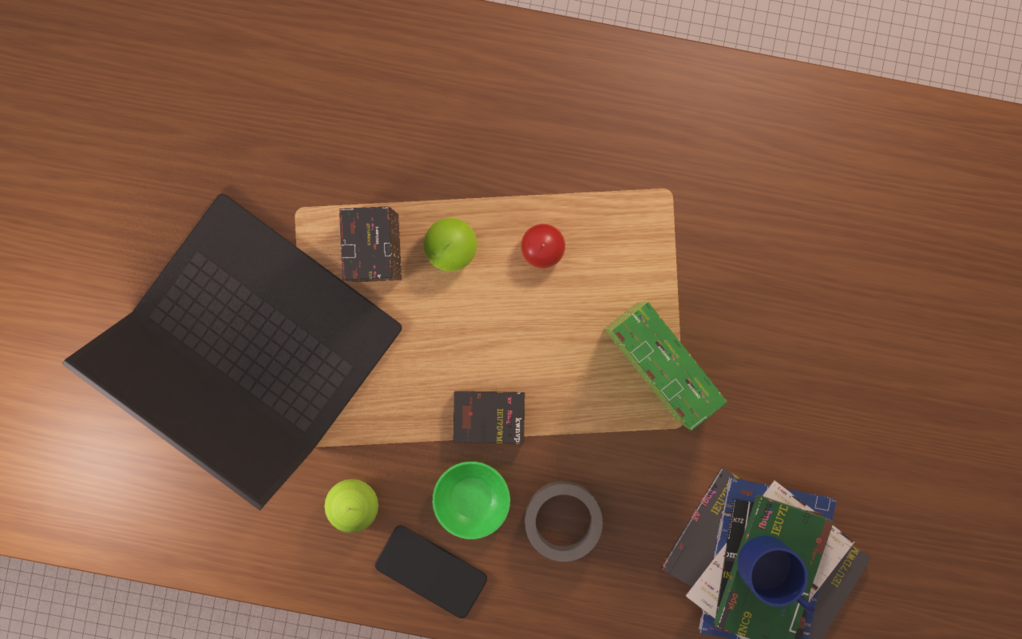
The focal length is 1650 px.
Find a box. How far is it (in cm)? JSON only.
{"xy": [370, 244], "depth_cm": 208.2}
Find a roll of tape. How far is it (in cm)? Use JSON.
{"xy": [576, 547], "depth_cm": 221.3}
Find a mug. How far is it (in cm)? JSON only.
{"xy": [774, 572], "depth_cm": 215.3}
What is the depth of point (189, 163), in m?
2.255
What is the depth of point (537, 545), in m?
2.208
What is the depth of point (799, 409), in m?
2.255
